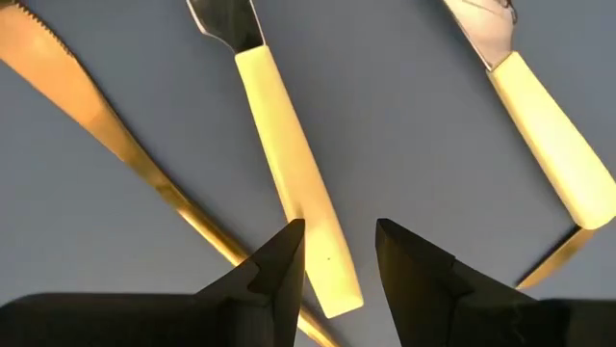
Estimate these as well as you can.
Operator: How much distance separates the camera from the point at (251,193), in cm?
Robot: 12.4 centimetres
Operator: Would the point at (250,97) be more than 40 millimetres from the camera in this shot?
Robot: Yes
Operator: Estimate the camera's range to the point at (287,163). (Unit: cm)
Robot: 10.6 centimetres
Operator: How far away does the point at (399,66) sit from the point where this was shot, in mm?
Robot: 111 millimetres
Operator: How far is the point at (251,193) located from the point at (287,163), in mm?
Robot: 26 millimetres
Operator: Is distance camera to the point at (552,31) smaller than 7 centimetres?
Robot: No
